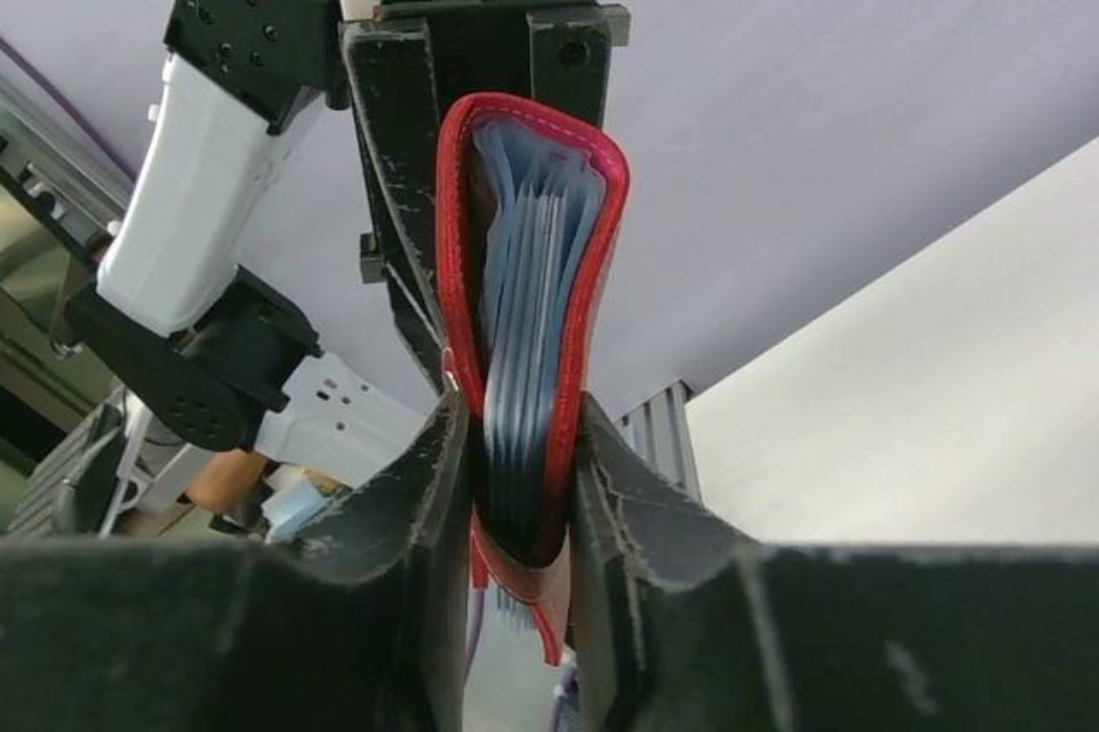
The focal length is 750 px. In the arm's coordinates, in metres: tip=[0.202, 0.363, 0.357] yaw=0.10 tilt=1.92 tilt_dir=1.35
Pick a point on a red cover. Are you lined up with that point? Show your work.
Red cover: pixel (535, 584)
Spot straight below the gripper: below the picture
Gap right in the picture ≈ -0.009 m
Gap up in the picture ≈ -0.031 m, after correcting for the viewing angle (in raw pixels, the point is above the landing spot)
Picture right, in the arm's axes = (cos(yaw), sin(yaw)) = (cos(0.10), sin(0.10)) = (0.995, 0.100)
Picture up, in the arm's axes = (-sin(yaw), cos(yaw)) = (-0.100, 0.995)
Move = gap right × picture right + gap up × picture up = -0.009 × (0.995, 0.100) + (-0.031) × (-0.100, 0.995) = (-0.006, -0.032) m
New position = tip + move = (0.202, 0.363) + (-0.006, -0.032) = (0.196, 0.331) m
Distance to move = √((-0.006)² + (-0.032)²) = 0.033 m
Lined up (within 0.02 m)? 0.033 ≥ 0.02, so no
